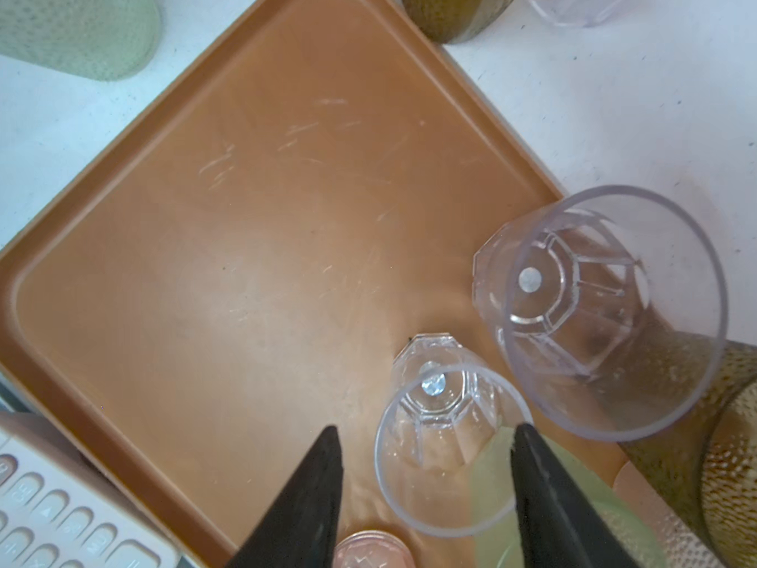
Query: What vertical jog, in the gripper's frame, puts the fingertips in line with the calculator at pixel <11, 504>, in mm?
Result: down: 102 millimetres
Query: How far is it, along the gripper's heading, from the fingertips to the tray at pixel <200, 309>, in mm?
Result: 105 millimetres
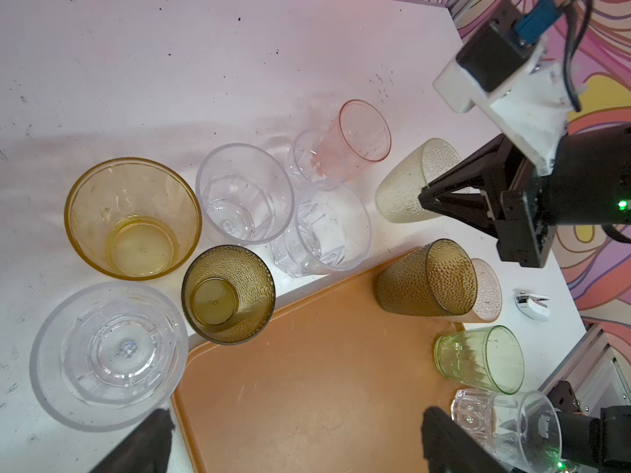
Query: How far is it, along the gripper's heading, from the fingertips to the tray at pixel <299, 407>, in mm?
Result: 150 millimetres
